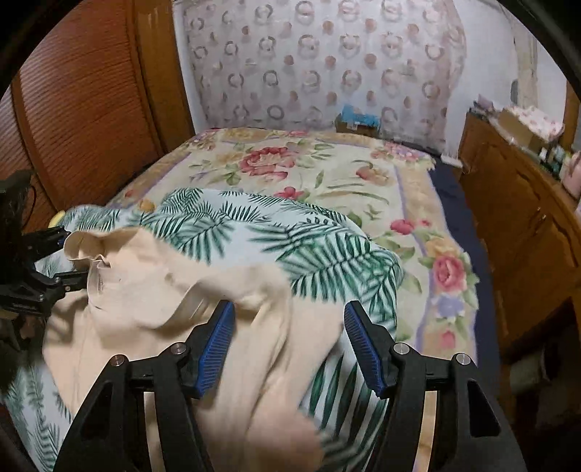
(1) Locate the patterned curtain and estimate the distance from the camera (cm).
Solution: column 327, row 73, 127 cm
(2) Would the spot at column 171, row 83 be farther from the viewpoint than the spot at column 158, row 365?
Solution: Yes.
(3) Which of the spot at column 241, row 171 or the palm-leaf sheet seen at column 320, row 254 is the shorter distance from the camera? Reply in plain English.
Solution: The palm-leaf sheet seen at column 320, row 254, by the look of it.
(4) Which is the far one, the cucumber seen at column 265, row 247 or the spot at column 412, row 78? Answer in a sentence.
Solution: I can't tell, because I don't see any cucumber.
